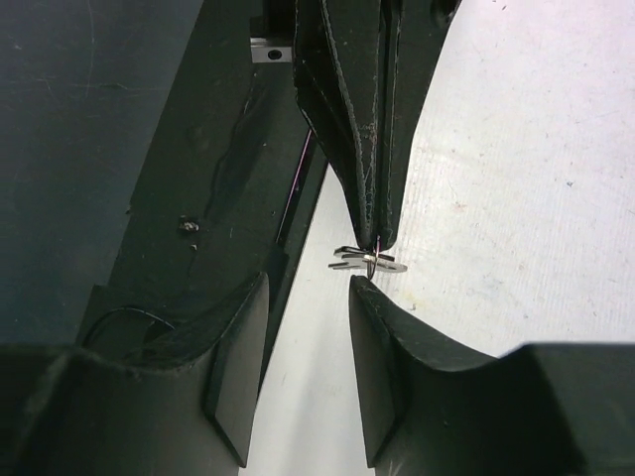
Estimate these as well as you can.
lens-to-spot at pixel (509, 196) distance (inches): 14
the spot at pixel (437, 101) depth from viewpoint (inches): 14
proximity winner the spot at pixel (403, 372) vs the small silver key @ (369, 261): spot at pixel (403, 372)
